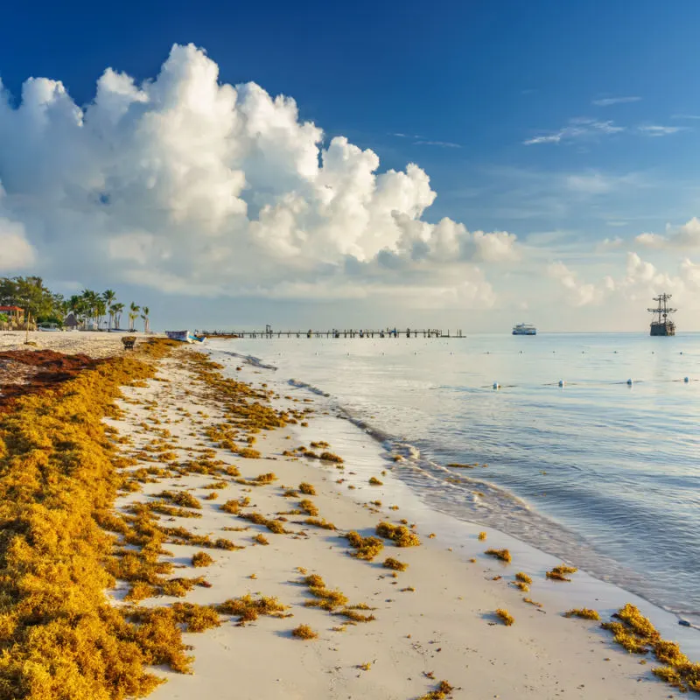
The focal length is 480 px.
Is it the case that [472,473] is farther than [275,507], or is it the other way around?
[472,473]

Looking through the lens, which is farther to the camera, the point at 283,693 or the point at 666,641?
the point at 666,641

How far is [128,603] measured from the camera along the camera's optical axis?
7.91m

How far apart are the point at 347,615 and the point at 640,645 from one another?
494 centimetres

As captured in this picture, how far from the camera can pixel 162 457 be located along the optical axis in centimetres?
1712

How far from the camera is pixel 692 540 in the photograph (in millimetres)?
13273

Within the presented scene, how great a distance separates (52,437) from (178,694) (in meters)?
11.7

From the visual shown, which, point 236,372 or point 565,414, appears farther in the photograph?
point 236,372

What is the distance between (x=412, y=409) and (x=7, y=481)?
27456 mm

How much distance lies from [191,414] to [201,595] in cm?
1937

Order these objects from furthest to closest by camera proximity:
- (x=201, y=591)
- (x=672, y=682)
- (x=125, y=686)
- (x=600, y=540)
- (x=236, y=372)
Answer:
(x=236, y=372) > (x=600, y=540) > (x=201, y=591) > (x=672, y=682) > (x=125, y=686)

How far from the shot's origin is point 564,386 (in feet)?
178

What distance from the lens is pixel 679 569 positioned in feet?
37.9

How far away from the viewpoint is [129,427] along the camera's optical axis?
20.9 m

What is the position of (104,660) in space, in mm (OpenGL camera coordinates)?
(-3182, -4021, -6191)

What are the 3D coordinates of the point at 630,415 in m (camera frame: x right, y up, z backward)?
(20.94, -4.87, -35.66)

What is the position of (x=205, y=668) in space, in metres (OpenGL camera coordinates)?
(-2.03, -4.46, -6.68)

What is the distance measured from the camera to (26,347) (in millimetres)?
47406

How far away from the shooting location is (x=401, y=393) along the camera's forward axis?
4538 cm

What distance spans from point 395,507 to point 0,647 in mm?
10386

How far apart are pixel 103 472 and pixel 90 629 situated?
811 cm

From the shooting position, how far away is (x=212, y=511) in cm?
1277

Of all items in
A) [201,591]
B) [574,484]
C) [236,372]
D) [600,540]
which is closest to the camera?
[201,591]
